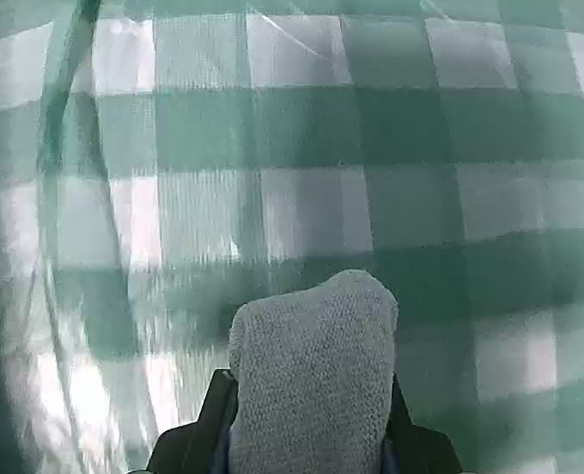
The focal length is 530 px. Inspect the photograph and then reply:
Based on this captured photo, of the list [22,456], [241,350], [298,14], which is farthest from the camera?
[298,14]

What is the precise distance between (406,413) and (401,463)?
0.016 m

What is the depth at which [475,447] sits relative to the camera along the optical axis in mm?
176

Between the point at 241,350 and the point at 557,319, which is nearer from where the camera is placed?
the point at 241,350

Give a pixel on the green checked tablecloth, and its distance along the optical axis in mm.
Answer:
[389, 118], 184 mm

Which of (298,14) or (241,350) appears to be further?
(298,14)

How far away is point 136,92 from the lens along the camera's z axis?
173 millimetres

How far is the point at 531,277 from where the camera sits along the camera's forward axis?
0.608 feet

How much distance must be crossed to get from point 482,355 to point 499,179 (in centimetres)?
6.6

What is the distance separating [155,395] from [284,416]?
0.087 m

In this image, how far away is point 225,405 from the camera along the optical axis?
0.095 m

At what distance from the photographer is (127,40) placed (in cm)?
17.4

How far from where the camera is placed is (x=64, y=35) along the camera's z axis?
0.170 meters

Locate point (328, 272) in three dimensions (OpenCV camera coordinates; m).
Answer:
(0.012, 0.012, 0.176)

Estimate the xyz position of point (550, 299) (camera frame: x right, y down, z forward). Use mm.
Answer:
(100, 24, 186)

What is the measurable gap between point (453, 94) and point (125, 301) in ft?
0.459

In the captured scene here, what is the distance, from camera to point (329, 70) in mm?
183

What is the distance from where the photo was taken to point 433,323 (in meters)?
0.179

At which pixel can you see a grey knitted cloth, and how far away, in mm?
[314, 401], 94 mm
